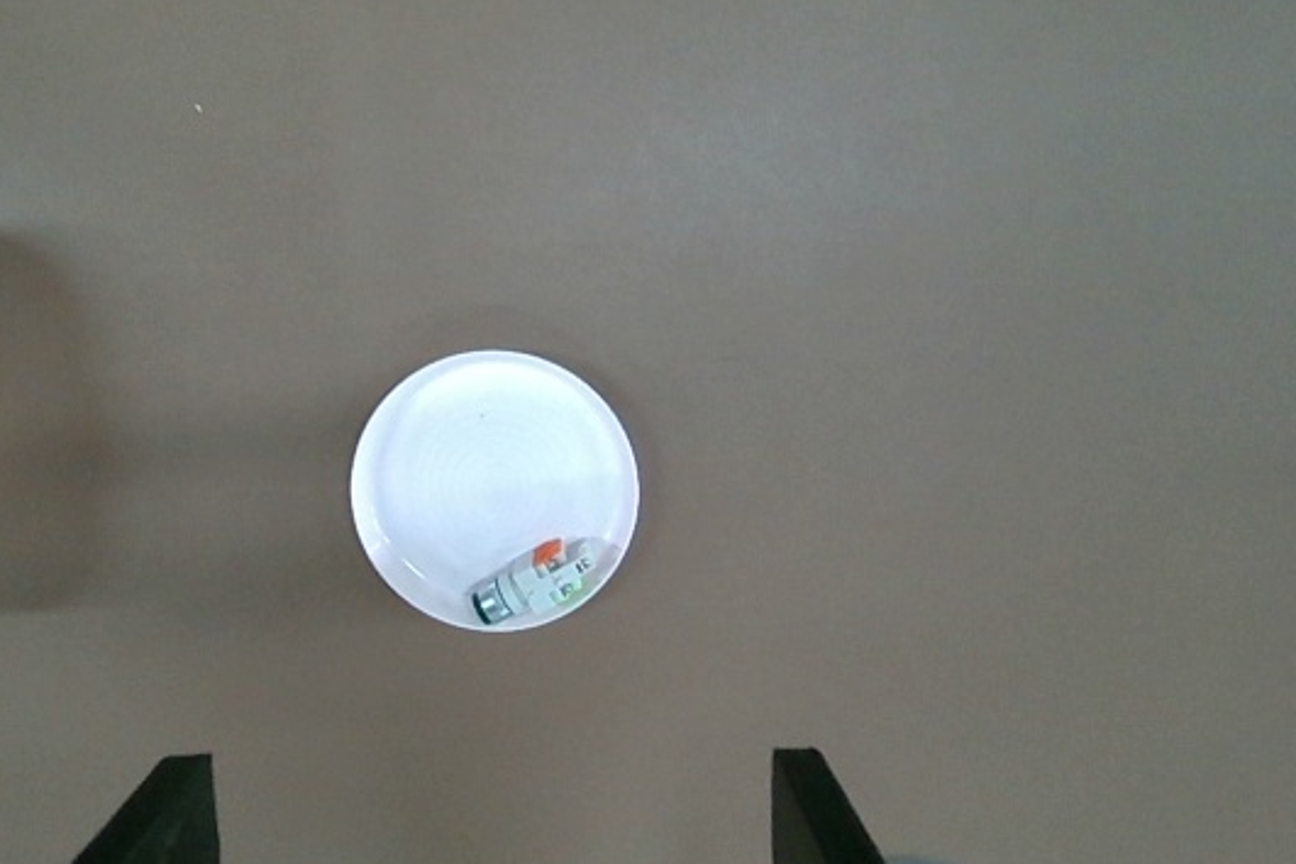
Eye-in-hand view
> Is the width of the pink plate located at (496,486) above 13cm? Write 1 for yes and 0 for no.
1
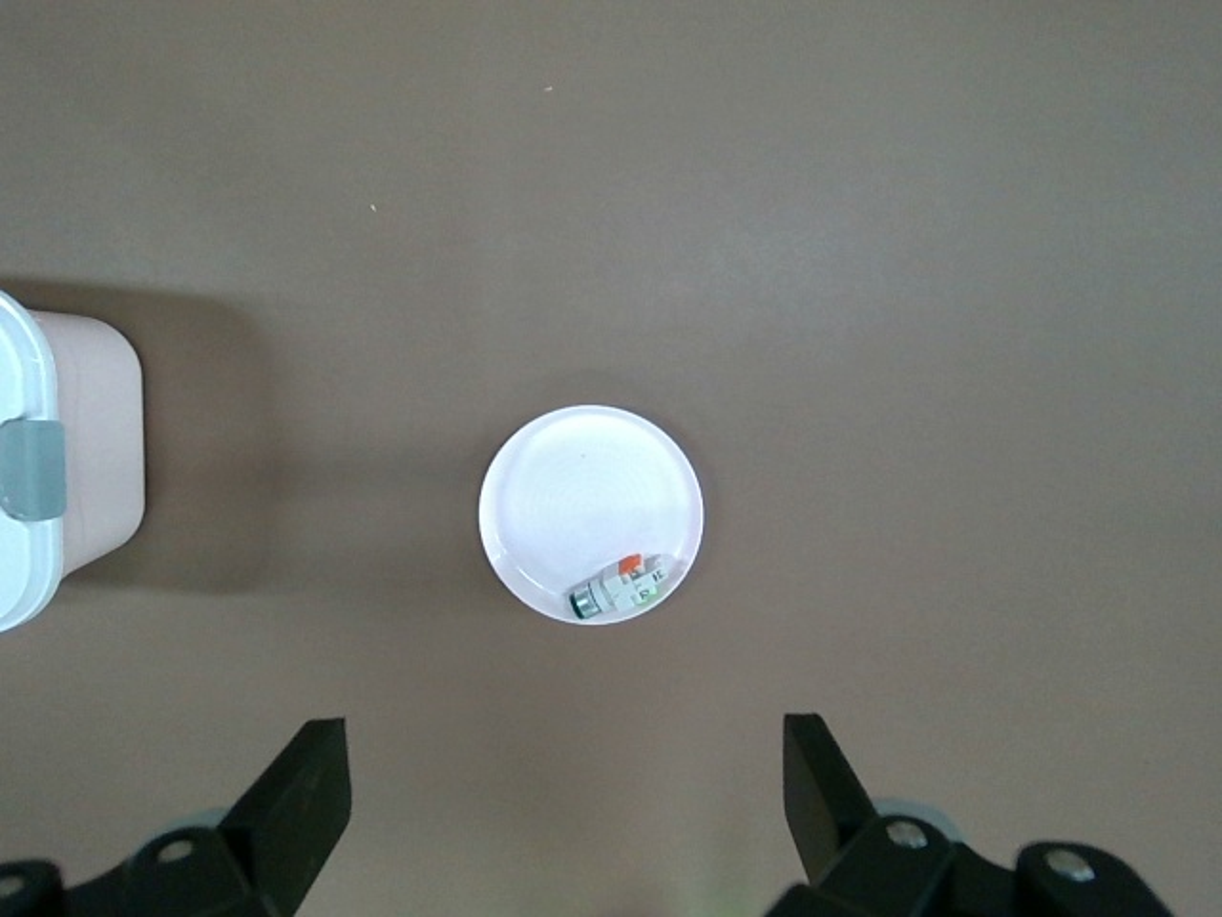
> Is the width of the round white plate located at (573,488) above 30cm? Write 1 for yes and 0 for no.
0
